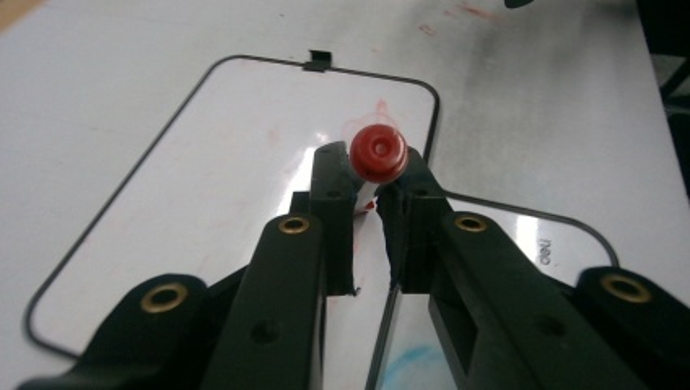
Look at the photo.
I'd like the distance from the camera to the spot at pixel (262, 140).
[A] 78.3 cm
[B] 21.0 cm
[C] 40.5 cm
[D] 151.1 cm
[B]
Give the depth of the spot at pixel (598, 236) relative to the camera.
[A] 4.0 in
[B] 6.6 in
[B]
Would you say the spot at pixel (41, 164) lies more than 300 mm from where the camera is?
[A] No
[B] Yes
[A]
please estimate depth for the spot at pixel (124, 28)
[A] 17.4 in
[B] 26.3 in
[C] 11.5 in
[C]
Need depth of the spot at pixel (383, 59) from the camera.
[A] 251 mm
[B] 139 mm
[A]
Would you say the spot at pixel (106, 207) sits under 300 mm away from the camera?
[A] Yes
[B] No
[A]
